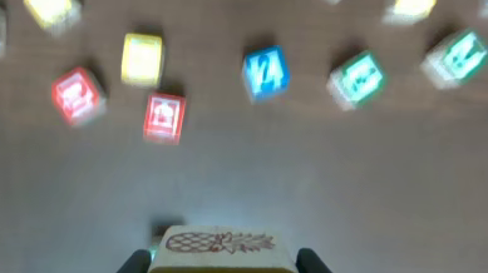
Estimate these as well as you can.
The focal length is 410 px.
Move the yellow-faced block located at (141, 69), not the camera: which way, horizontally, gets it centred in the image?
right
Is the 1 centimeter finger gap wide enough to fit the yellow-faced block located at (141, 69)?
no
